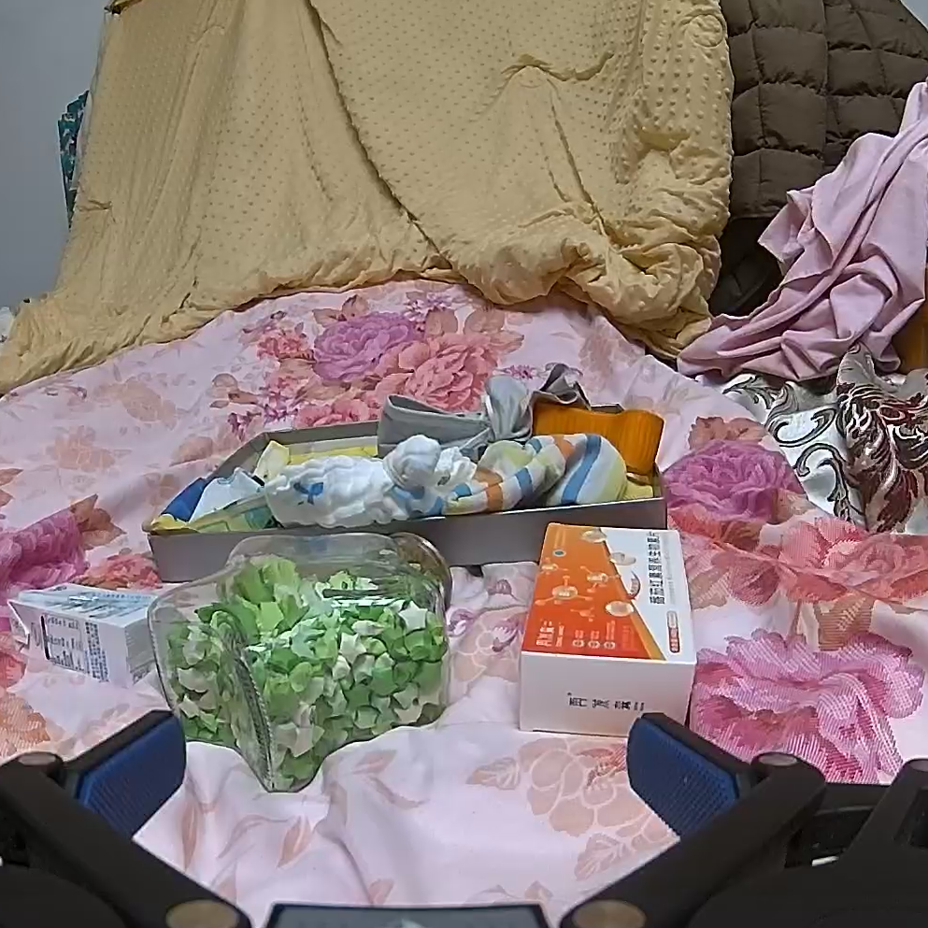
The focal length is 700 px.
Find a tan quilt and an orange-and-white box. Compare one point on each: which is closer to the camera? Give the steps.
Tan quilt: pixel (400, 119), depth ≈ 93.9 cm
Orange-and-white box: pixel (606, 628), depth ≈ 29.1 cm
Compare the depths: 29.1 < 93.9
Closer: orange-and-white box
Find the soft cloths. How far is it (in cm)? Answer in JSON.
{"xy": [400, 474], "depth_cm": 39.5}
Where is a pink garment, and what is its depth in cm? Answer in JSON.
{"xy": [895, 221], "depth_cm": 45.6}
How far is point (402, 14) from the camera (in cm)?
93.7
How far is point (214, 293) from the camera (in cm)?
88.1
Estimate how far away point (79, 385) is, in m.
0.710
